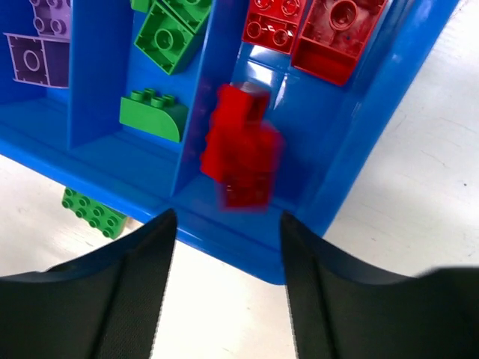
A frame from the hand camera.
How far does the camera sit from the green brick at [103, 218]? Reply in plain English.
0.274 m.
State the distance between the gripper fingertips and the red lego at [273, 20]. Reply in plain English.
That's about 0.113 m.
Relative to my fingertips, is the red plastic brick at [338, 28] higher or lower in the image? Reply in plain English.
The red plastic brick at [338, 28] is higher in the image.
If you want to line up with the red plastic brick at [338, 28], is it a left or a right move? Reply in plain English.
The red plastic brick at [338, 28]? right.
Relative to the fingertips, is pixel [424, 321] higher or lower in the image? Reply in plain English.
In the image, pixel [424, 321] appears lower than the fingertips.
